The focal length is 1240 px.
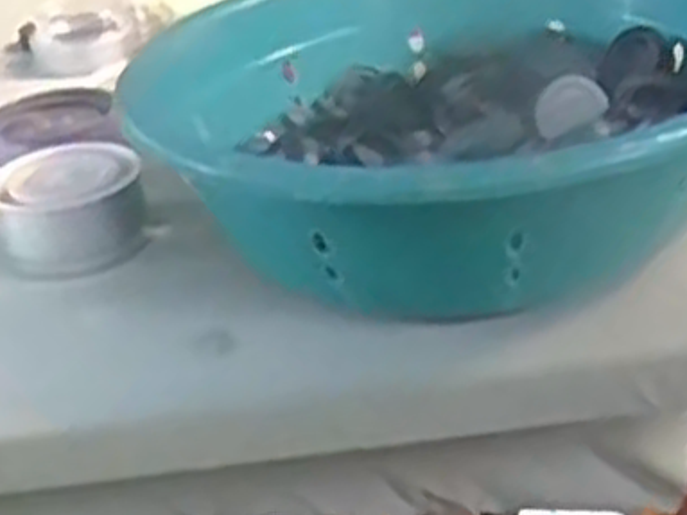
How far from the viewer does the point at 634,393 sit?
44.2 centimetres

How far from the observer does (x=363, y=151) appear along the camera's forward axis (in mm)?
506

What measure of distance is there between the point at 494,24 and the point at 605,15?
0.06m

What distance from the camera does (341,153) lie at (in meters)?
0.50

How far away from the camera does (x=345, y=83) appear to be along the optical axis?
1.973ft

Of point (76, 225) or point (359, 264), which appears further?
point (76, 225)

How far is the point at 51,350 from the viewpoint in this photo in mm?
492

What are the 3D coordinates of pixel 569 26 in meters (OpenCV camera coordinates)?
(0.109, -0.112, 0.593)

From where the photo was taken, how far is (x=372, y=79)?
0.60 meters

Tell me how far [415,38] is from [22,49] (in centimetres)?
30.4

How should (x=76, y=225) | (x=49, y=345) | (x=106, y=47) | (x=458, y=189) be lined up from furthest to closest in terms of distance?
(x=106, y=47) → (x=76, y=225) → (x=49, y=345) → (x=458, y=189)

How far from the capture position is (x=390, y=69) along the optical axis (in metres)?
0.61

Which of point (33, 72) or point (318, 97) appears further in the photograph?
point (33, 72)

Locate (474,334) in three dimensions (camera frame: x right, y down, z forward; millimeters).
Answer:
(49, 29, 465)

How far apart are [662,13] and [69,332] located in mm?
300

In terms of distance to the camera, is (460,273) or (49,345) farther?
(49,345)

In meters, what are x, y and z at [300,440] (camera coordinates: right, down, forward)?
(-0.015, 0.065, 0.442)

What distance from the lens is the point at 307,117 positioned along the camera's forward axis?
577mm

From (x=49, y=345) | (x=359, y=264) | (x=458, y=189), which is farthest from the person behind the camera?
(x=49, y=345)

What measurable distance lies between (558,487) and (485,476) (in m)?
0.04

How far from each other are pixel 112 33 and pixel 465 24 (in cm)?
26.9

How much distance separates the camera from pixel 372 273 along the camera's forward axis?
445mm

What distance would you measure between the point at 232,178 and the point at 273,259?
0.07m
